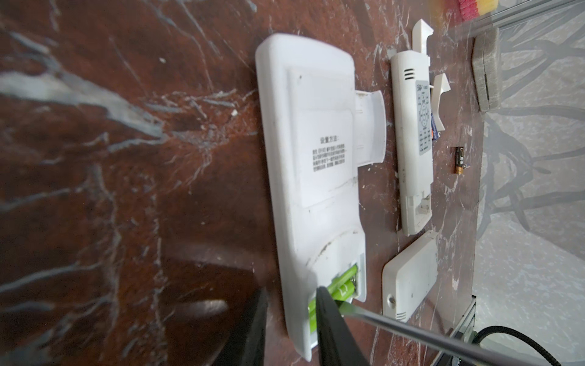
If you compare how far the slimmer remote at <412, 151> and the green batteries at <343, 287> are from the gripper's fingertips, which one is farther?
[A] the green batteries
[B] the slimmer remote
Answer:
B
Horizontally in the frame, is the dark loose battery at <459, 160> to the right or left of the hand?
[A] left
[B] right
Answer:
B
Look at the dark loose battery at <459, 160>. Is the slimmer remote at <412, 151> farther from the camera than that, or closer?
[A] closer
[B] farther
Answer:
A
In the frame, which way do you look from the dark loose battery at <459, 160> to find the green batteries at <343, 287>: down or up?
[A] up
[B] down
Answer:
B
